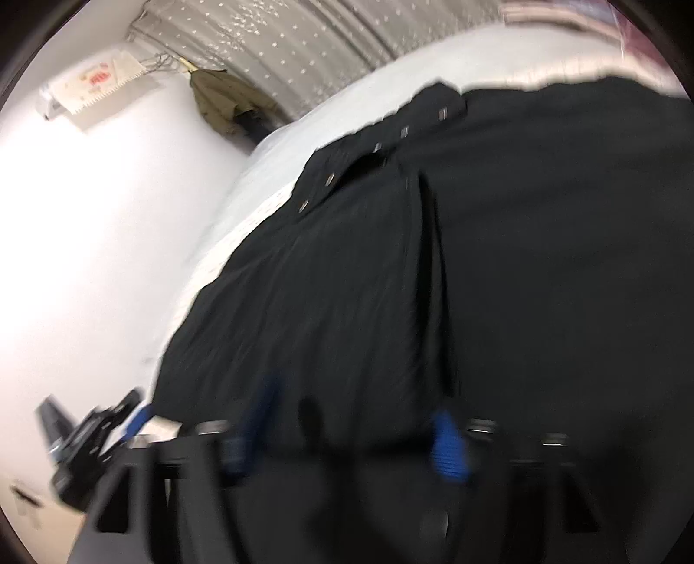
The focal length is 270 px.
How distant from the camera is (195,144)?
4.825ft

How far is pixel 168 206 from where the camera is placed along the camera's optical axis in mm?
1292

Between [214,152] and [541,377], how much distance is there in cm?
219.1

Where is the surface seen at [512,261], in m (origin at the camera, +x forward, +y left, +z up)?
(0.126, -0.089, 0.023)

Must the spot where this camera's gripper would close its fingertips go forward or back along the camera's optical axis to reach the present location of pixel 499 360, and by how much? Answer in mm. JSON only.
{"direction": "back", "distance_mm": 23}

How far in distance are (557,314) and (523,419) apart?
0.162 ft

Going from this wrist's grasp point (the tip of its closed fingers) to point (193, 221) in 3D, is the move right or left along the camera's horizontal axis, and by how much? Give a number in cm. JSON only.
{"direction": "left", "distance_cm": 95.3}

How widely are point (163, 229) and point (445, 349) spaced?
1654 millimetres

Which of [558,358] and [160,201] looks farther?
[160,201]

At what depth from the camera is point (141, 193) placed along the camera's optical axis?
3.788 ft

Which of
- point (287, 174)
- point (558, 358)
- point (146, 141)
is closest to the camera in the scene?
point (558, 358)

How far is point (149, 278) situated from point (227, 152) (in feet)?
3.816

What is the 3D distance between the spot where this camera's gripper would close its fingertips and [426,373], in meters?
0.037

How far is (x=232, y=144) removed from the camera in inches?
67.80

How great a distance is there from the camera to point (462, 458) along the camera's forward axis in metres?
0.063

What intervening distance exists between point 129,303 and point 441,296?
4.872 ft

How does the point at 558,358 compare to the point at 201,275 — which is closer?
the point at 558,358

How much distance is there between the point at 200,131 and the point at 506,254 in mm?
2241

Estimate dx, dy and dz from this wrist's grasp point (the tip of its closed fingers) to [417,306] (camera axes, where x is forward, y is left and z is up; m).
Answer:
(0.015, -0.037, 0.035)

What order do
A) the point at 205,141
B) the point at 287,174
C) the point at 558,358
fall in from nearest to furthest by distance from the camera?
the point at 558,358 < the point at 287,174 < the point at 205,141

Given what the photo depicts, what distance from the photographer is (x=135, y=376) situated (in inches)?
39.53

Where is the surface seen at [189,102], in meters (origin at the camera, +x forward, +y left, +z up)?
(1.434, 1.291, 1.647)

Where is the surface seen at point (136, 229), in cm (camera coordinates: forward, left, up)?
(112.3, 118.5, 41.9)

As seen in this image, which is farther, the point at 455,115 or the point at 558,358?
the point at 455,115

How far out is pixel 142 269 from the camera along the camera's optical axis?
1.134 m

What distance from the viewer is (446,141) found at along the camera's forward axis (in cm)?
20.1

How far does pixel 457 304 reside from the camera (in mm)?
134
